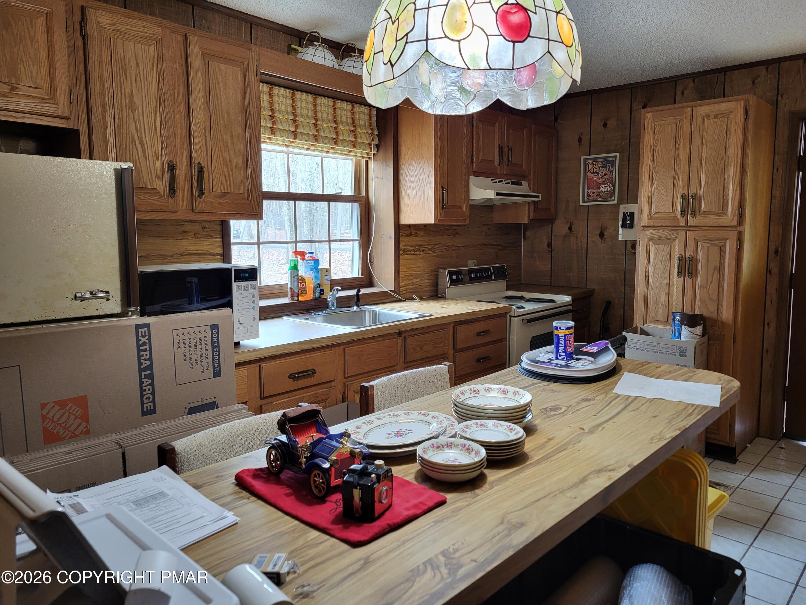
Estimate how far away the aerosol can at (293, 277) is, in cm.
343.9
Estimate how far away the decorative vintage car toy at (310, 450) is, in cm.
111.9
